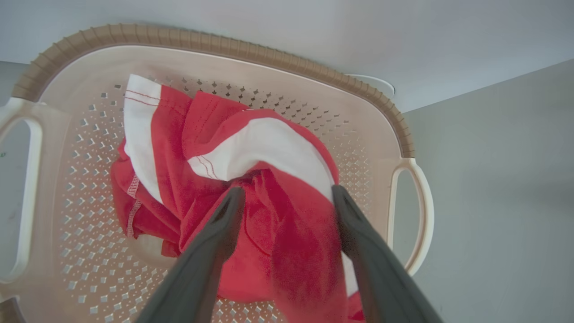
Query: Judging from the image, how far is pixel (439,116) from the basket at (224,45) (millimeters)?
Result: About 503 mm, straight-line.
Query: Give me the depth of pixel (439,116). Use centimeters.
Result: It's about 48.9 cm away.
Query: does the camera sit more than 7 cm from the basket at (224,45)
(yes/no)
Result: yes
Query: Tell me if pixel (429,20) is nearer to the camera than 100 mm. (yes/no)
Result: no
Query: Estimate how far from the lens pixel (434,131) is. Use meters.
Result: Around 0.481 m.
